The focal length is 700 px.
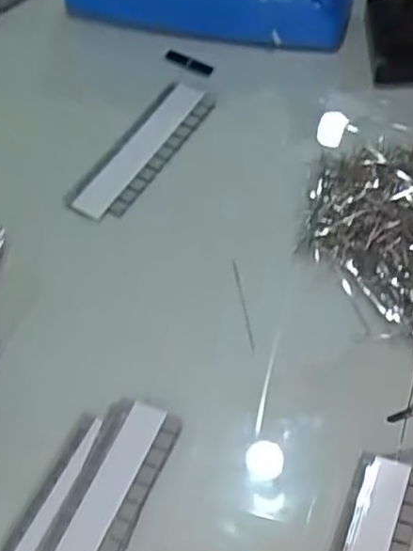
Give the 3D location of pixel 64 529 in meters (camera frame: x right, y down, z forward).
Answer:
(-0.075, 0.135, 0.364)

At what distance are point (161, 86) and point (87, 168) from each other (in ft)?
0.27

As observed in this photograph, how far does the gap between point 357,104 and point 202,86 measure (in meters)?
0.11

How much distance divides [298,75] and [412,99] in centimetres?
8.5

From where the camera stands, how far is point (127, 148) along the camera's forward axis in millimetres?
502

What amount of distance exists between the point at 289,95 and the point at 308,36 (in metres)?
0.05

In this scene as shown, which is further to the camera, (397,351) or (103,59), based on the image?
(103,59)

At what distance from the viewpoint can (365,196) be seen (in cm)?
45.9

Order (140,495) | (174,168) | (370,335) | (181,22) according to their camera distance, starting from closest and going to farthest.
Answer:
(140,495)
(370,335)
(174,168)
(181,22)

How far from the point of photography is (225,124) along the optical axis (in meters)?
0.51

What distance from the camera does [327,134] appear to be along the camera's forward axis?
48.5 cm

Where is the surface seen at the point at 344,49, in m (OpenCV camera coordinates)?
(0.103, -0.165, 0.530)

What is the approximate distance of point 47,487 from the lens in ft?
1.24

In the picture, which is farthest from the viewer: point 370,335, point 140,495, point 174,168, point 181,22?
point 181,22

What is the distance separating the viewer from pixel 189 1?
1.746 feet

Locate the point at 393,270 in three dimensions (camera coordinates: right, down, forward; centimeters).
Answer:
(11.7, -0.3, 42.7)

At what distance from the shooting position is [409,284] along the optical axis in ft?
1.38

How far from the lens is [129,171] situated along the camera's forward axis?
49.0 cm

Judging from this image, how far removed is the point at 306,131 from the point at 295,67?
0.07 metres

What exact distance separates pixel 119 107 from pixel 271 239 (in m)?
0.16

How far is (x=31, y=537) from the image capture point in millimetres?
364

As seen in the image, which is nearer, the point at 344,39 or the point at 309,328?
the point at 309,328

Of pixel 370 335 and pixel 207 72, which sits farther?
pixel 207 72
